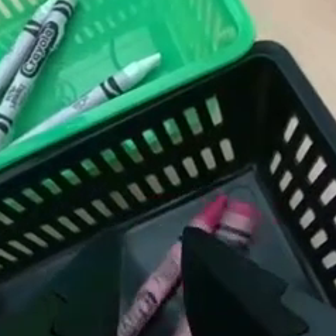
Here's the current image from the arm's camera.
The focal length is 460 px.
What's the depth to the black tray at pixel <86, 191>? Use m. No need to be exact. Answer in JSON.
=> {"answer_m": 0.15}
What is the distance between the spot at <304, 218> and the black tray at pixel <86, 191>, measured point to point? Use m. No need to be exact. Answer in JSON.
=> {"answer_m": 0.07}
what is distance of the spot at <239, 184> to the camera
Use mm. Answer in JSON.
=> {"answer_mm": 169}
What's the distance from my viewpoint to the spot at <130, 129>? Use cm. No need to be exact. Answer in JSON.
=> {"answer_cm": 13}
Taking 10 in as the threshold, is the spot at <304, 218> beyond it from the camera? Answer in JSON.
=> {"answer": false}
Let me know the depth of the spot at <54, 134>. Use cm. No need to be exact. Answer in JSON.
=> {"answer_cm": 13}
